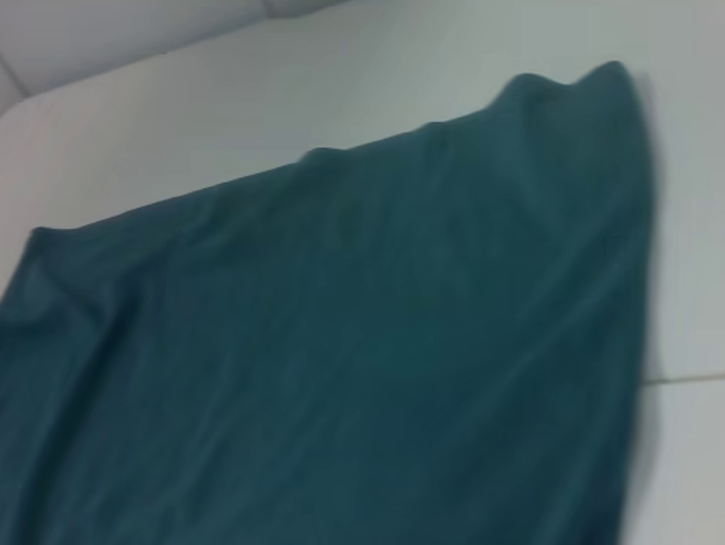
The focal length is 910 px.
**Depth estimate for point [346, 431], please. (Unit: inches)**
Its depth is about 17.1 in.

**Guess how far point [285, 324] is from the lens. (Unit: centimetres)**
52.9 cm.

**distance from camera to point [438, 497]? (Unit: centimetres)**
The depth is 37.7 cm.

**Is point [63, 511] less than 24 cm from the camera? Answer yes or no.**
No

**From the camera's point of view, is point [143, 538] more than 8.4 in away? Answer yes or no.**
Yes

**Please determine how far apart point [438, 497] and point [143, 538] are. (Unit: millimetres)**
It's about 153 mm.

